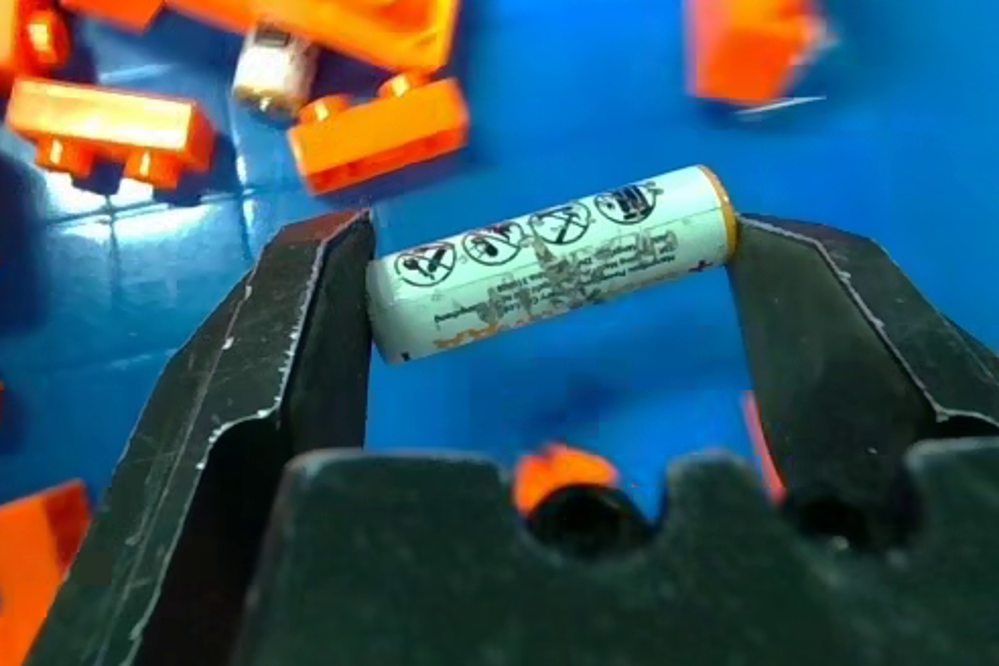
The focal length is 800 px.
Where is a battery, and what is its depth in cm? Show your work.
Location: (449, 293)
Edge pixels: (372, 316), (731, 206)
Size in the image = √((731 - 372)² + (316 - 206)²) = 375 px
True size ≈ 5.0 cm
Distance from the camera = focal length · true size / size in the image = 800 · 5.0 / 375 = 10.7 cm
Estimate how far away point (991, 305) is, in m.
0.161
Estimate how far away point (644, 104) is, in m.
0.163
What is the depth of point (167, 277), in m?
0.147
